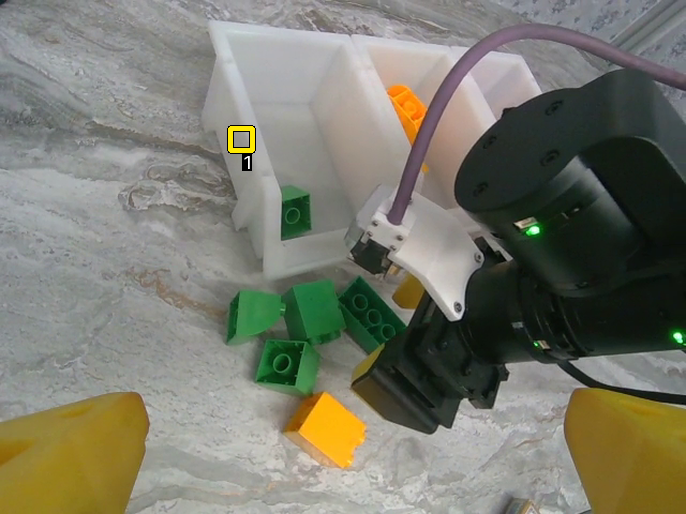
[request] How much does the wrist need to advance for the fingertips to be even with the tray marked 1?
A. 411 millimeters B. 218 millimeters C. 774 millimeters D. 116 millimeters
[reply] B
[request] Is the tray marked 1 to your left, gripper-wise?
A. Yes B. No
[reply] A
